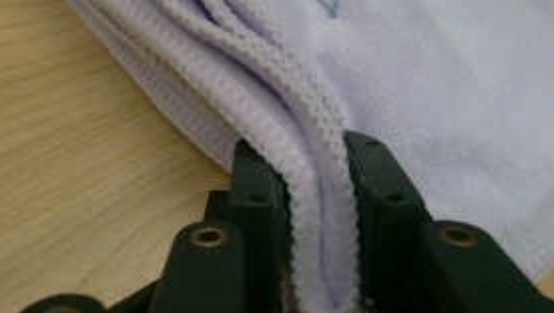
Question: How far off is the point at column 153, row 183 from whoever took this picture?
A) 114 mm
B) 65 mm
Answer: A

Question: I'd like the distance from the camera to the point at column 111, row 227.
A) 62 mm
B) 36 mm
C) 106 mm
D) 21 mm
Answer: C

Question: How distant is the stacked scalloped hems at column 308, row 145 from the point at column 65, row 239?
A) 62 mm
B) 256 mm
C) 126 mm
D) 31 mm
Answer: A

